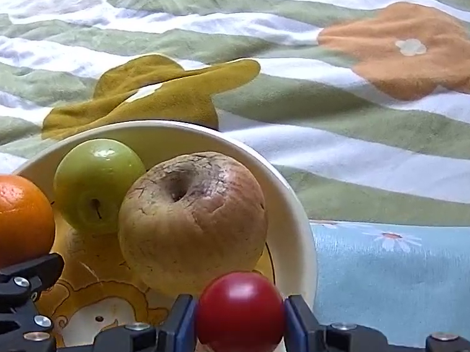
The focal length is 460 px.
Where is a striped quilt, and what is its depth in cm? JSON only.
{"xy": [410, 77], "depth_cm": 61.4}
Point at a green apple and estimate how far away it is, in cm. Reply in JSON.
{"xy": [94, 177], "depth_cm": 23.9}
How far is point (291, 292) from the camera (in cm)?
21.5
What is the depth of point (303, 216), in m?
0.23
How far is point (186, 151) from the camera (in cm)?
28.2
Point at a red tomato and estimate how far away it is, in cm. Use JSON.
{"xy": [242, 312], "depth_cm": 13.0}
